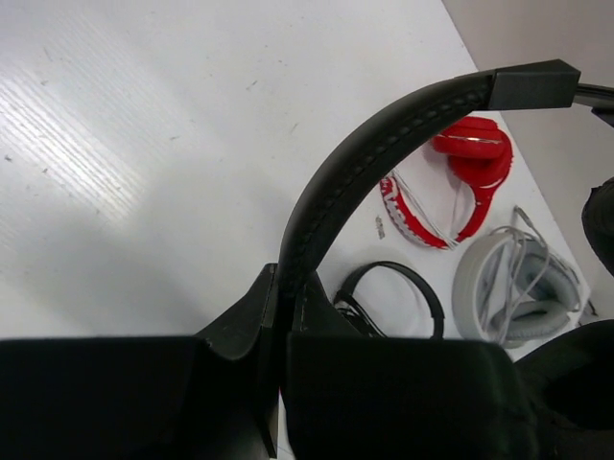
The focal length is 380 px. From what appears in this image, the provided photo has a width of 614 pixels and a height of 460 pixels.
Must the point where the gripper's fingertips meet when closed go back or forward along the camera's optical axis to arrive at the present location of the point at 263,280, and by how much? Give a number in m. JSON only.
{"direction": "back", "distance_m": 0.024}

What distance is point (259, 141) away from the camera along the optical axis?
15.98 inches

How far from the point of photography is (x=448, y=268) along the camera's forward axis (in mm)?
571

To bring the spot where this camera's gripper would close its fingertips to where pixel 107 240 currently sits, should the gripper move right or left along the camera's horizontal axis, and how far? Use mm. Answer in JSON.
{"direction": "left", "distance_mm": 174}

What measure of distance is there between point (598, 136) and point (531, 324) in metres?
0.295

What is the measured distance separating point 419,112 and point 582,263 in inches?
34.01

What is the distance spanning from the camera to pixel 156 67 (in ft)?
1.146

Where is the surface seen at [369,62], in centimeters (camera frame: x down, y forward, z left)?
(-21.6, 47.4, -7.9)

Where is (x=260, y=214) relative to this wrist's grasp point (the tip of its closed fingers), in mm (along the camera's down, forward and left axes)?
(-38, 262, 45)

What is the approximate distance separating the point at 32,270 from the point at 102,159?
11.0 centimetres

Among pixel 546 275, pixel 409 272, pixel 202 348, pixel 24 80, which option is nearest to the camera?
pixel 202 348

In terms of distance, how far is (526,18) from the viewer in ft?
1.593

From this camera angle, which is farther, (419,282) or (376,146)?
(419,282)

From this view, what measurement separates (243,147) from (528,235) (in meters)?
0.468

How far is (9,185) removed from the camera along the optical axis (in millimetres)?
299

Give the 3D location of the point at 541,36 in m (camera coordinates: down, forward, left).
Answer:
(-0.259, 0.491, -0.309)

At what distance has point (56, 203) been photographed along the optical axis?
1.037ft

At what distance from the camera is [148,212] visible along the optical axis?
1.160ft

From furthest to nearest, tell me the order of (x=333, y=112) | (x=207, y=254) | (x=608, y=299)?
(x=608, y=299) → (x=333, y=112) → (x=207, y=254)

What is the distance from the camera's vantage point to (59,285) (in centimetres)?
32.1

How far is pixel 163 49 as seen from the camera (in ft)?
1.152

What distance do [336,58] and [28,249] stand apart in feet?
1.227

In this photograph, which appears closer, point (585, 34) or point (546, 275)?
point (585, 34)

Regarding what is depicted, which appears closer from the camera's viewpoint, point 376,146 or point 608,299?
point 376,146

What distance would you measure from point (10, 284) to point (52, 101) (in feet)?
0.508

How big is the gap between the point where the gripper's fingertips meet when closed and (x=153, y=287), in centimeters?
25.6

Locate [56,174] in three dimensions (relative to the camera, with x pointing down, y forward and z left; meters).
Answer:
(-0.049, 0.315, 0.212)
